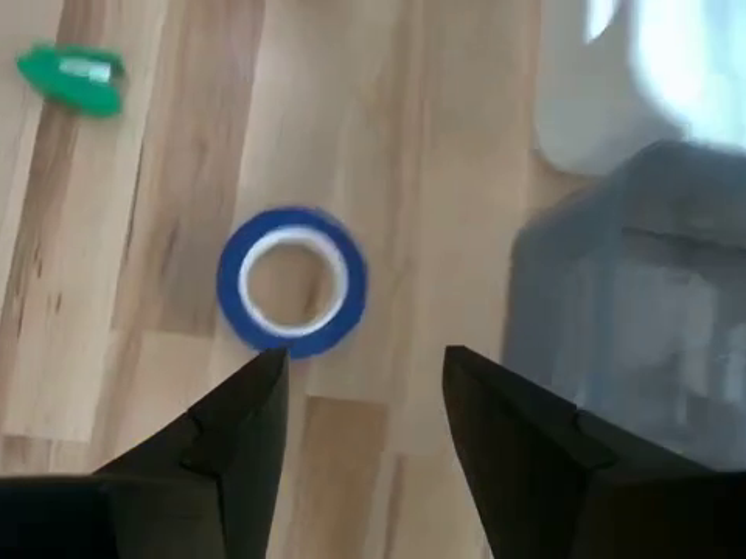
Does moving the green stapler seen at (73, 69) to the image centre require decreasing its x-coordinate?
no
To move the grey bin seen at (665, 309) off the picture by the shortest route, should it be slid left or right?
right
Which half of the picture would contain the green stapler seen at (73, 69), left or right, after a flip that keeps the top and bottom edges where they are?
right
